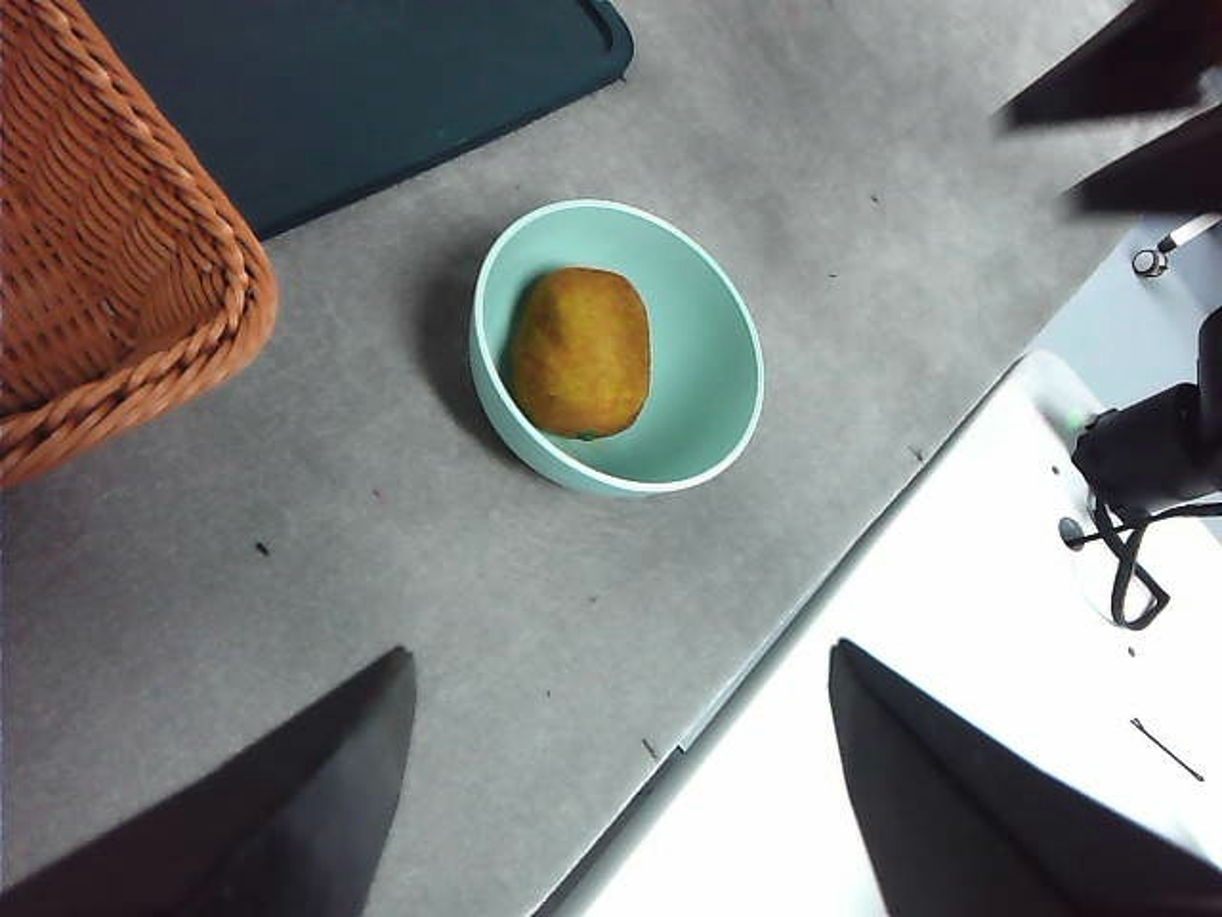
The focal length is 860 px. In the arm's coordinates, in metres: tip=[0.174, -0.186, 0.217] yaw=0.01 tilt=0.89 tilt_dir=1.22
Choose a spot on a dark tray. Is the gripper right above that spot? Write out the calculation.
Dark tray: at (365, 86)
Spot straight below the gripper: (391, 797)
Gap right in the image ≈ -0.047 m
Gap up in the image ≈ 0.279 m
Image right, in the arm's axes = (cos(yaw), sin(yaw)) = (cos(0.01), sin(0.01)) = (1.000, 0.010)
Image up, in the arm's axes = (-sin(yaw), cos(yaw)) = (-0.010, 1.000)
Move = gap right · image right + gap up · image up = -0.047 · (1.000, 0.010) + 0.279 · (-0.010, 1.000) = (-0.050, 0.279) m
New position = tip + move = (0.174, -0.186) + (-0.050, 0.279) = (0.124, 0.093) m
Distance to move = √((-0.050)² + 0.279²) = 0.283 m
Lined up (within 0.02 m)? 0.283 ≥ 0.02, so no
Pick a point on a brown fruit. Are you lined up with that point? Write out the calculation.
Brown fruit: at (577, 352)
Spot straight below the gripper: (391, 797)
Gap right in the image ≈ 0.043 m
Gap up in the image ≈ 0.152 m
Image right, in the arm's axes = (cos(yaw), sin(yaw)) = (cos(0.01), sin(0.01)) = (1.000, 0.010)
Image up, in the arm's axes = (-sin(yaw), cos(yaw)) = (-0.010, 1.000)
Move = gap right · image right + gap up · image up = 0.043 · (1.000, 0.010) + 0.152 · (-0.010, 1.000) = (0.041, 0.152) m
New position = tip + move = (0.174, -0.186) + (0.041, 0.152) = (0.215, -0.034) m
Distance to move = √(0.041² + 0.152²) = 0.157 m
Lined up (within 0.02 m)? 0.157 ≥ 0.02, so no
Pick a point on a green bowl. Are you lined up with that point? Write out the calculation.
Green bowl: at (711, 426)
Spot straight below the gripper: (391, 797)
Gap right in the image ≈ 0.106 m
Gap up in the image ≈ 0.142 m
Image right, in the arm's axes = (cos(yaw), sin(yaw)) = (cos(0.01), sin(0.01)) = (1.000, 0.010)
Image up, in the arm's axes = (-sin(yaw), cos(yaw)) = (-0.010, 1.000)
Move = gap right · image right + gap up · image up = 0.106 · (1.000, 0.010) + 0.142 · (-0.010, 1.000) = (0.105, 0.143) m
New position = tip + move = (0.174, -0.186) + (0.105, 0.143) = (0.279, -0.043) m
Distance to move = √(0.105² + 0.143²) = 0.177 m
Lined up (within 0.02 m)? 0.177 ≥ 0.02, so no
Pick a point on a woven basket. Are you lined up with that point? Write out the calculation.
Woven basket: at (115, 287)
Spot straight below the gripper: (391, 797)
Gap right in the image ≈ -0.112 m
Gap up in the image ≈ 0.149 m
Image right, in the arm's axes = (cos(yaw), sin(yaw)) = (cos(0.01), sin(0.01)) = (1.000, 0.010)
Image up, in the arm's axes = (-sin(yaw), cos(yaw)) = (-0.010, 1.000)
Move = gap right · image right + gap up · image up = -0.112 · (1.000, 0.010) + 0.149 · (-0.010, 1.000) = (-0.113, 0.148) m
New position = tip + move = (0.174, -0.186) + (-0.113, 0.148) = (0.061, -0.038) m
Distance to move = √((-0.113)² + 0.148²) = 0.186 m
Lined up (within 0.02 m)? 0.186 ≥ 0.02, so no
